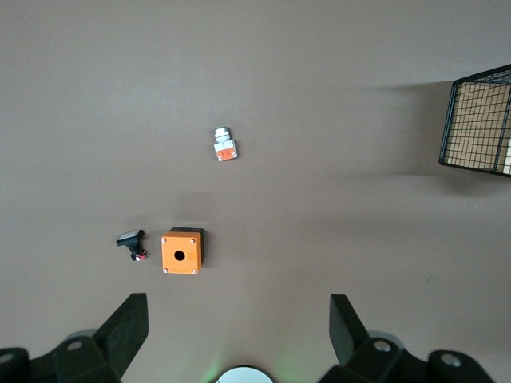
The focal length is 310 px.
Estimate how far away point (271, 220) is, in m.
0.652
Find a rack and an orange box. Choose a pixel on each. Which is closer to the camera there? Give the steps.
Rack: at (479, 123), depth ≈ 53.7 cm
Orange box: at (181, 251), depth ≈ 62.3 cm
Compare the depths: 53.7 < 62.3
Answer: rack
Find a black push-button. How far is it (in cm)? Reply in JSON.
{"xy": [132, 242], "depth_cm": 65.0}
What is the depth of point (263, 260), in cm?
67.2
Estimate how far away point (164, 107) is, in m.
0.618
